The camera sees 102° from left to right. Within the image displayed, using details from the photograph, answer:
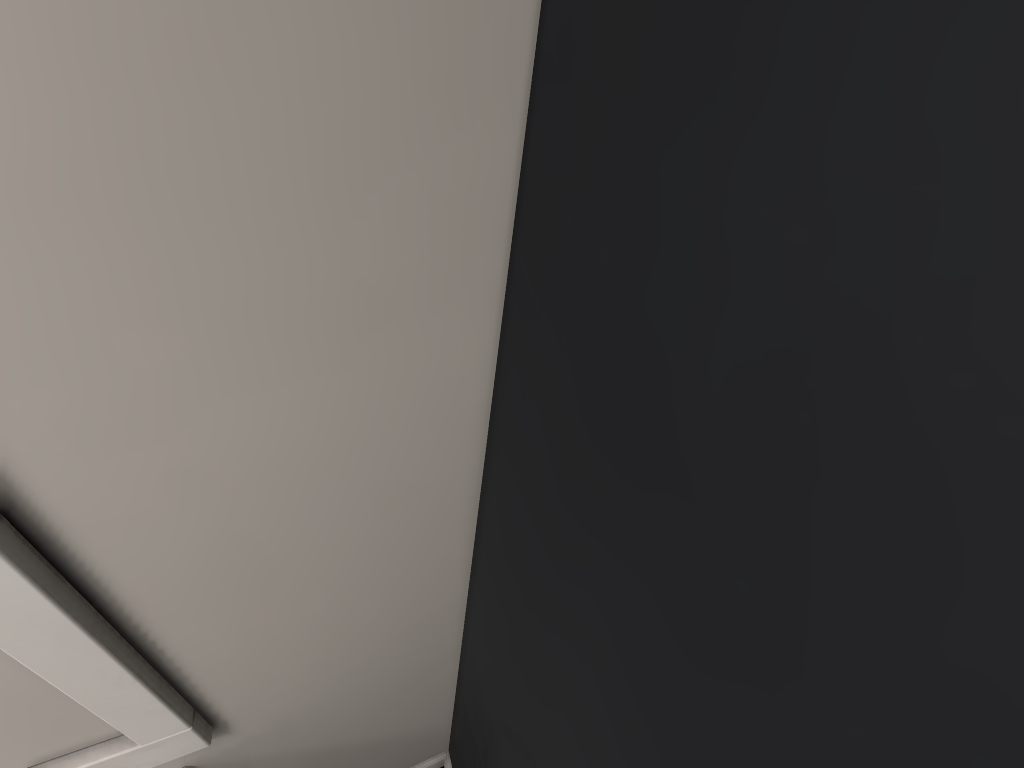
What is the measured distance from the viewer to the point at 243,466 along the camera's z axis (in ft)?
1.274

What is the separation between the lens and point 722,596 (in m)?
0.189

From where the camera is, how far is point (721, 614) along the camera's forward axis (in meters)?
0.191

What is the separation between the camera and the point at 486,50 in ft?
0.879

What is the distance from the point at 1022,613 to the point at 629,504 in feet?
0.510

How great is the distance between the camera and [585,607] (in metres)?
0.315

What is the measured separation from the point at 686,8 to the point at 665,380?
6.07 inches

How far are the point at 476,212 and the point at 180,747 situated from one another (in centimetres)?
85.8

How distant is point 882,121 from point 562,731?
0.489 meters

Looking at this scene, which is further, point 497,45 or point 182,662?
point 182,662

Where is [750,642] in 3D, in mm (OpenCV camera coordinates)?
(102, 111, 178)

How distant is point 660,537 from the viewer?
0.224 metres

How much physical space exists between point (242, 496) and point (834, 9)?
511 mm

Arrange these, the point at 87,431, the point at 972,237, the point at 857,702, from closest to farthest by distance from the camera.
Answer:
the point at 972,237
the point at 857,702
the point at 87,431

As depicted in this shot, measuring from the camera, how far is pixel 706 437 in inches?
7.31

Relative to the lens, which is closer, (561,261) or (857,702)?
(857,702)

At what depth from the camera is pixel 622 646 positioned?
0.274 m

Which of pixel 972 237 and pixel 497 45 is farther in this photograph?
pixel 497 45

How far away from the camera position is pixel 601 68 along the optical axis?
0.219 meters

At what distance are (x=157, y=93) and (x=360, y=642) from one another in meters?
0.733

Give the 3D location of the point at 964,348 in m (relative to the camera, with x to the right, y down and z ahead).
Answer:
(0.115, -0.009, 0.105)

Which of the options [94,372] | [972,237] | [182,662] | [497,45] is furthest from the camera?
[182,662]

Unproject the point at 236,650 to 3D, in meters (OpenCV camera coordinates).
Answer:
(-0.371, 0.359, 0.559)
